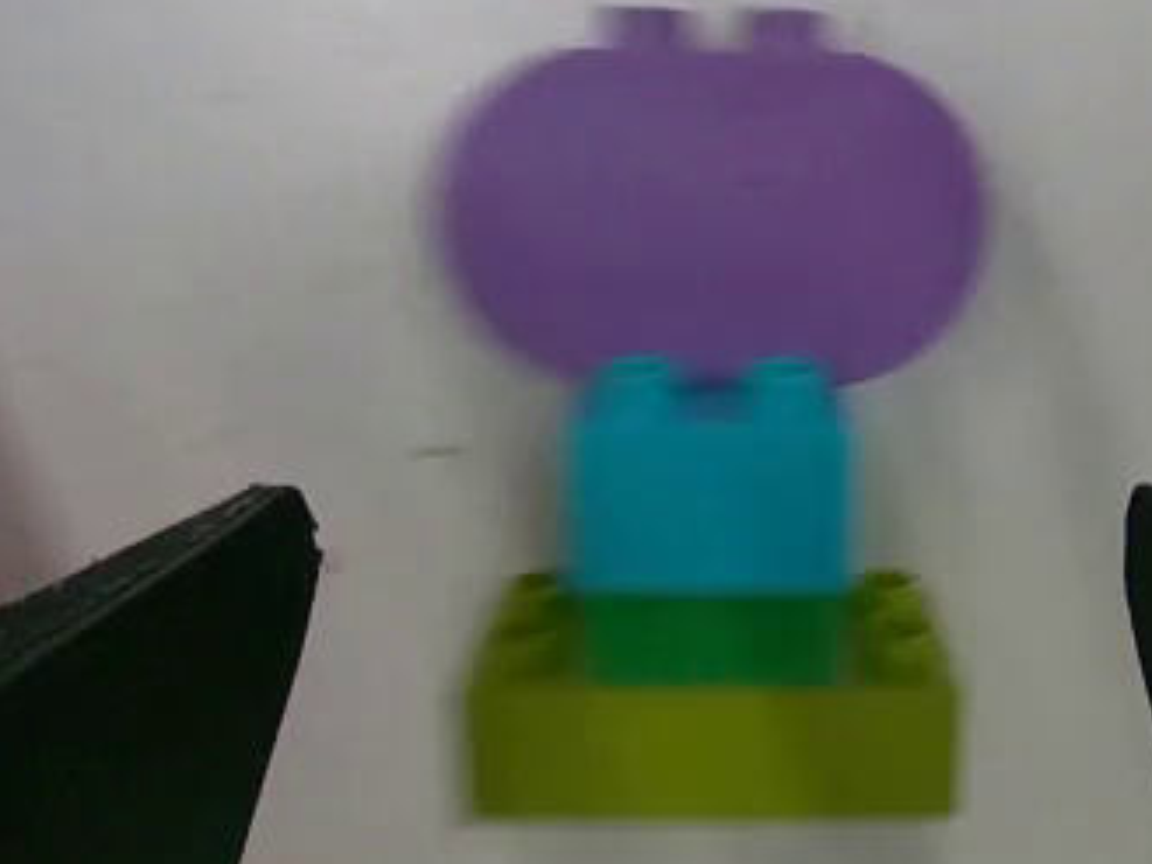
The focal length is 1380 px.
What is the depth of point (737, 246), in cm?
15.7
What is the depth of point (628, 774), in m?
0.164
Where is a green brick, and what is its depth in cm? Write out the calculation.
Position in the image: (639, 638)
Edge pixels: (583, 640), (845, 640)
Size in the image = 845 − 583 = 262 px
Real size ≈ 3.1 cm
Depth = focal length × real size / size in the image = 1380 × 3.1 / 262 = 16.3 cm
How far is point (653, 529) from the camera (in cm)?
15.3
